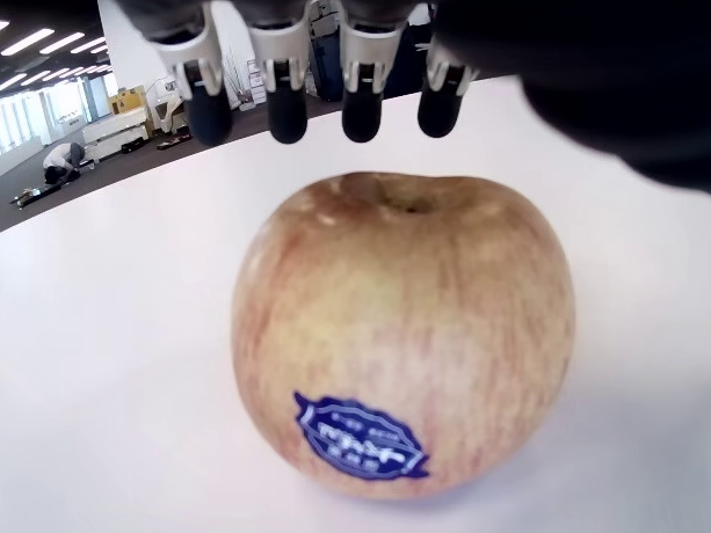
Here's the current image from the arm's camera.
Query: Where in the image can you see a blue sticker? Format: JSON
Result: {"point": [360, 433]}
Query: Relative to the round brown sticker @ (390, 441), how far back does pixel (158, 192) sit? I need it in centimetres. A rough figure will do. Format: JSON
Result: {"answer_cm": null}
